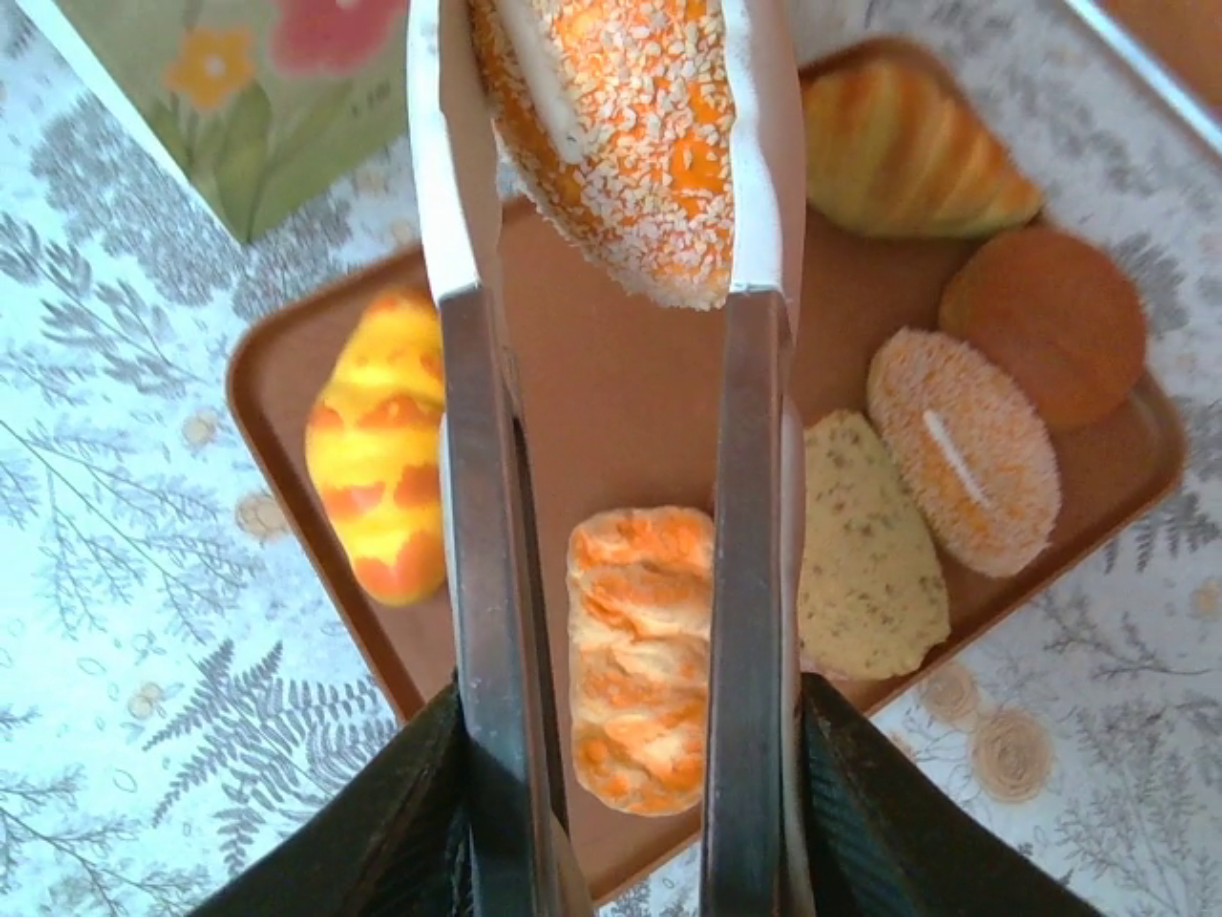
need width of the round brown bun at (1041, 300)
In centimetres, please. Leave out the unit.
9.0
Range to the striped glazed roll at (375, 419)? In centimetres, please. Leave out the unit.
27.1
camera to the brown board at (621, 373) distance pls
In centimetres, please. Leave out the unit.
32.9
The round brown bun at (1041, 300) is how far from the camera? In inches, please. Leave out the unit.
12.5
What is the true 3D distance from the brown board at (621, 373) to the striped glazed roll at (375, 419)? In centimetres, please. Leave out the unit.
11.0
